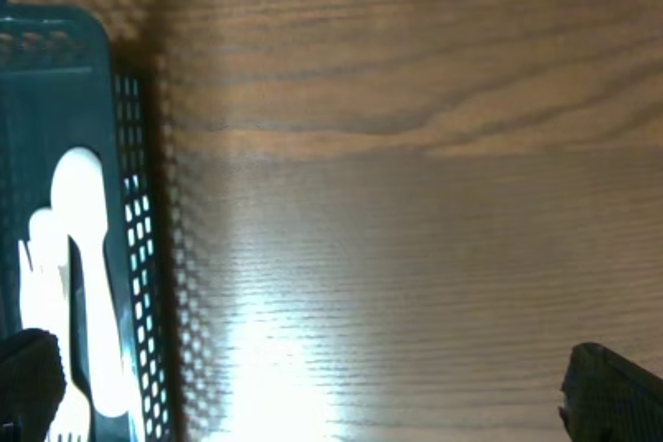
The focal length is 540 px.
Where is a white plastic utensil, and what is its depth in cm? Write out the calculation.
Location: (76, 190)
Edge pixels: (72, 149), (105, 416)
Apparent size = sqrt((105 - 72)**2 + (416 - 149)**2) = 269 px
True size ~ 15.8 cm
Depth = focal length * true size / apparent size = 540 * 15.8 / 269 = 31.7 cm
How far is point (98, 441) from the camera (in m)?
0.320
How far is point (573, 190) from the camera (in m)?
0.298
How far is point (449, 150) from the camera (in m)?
0.299
